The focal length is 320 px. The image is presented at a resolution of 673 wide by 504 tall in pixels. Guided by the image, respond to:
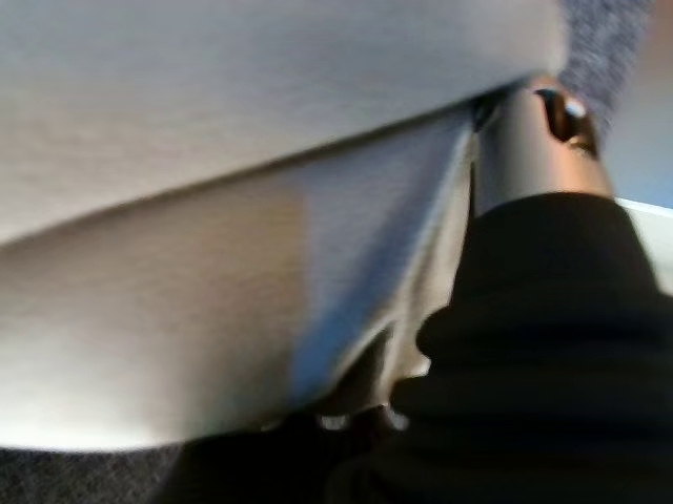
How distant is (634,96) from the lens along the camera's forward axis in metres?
0.294

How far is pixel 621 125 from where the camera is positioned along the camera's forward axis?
301mm
